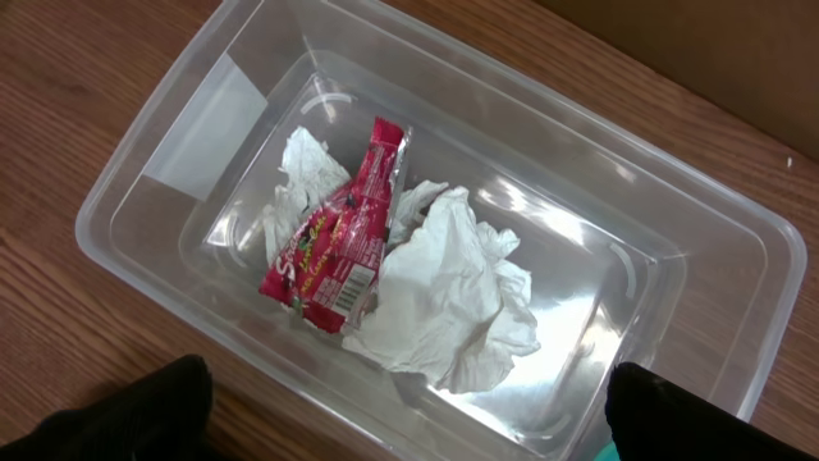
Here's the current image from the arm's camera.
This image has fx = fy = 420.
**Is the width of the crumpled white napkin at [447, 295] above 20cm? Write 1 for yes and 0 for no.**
0

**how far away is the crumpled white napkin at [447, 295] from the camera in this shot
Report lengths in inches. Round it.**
Roughly 10in.

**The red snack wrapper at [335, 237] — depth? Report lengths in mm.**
Approximately 267mm.

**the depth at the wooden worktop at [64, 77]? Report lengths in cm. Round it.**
The depth is 32cm.

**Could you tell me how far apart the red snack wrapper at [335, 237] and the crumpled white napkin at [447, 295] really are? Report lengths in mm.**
The distance is about 80mm.

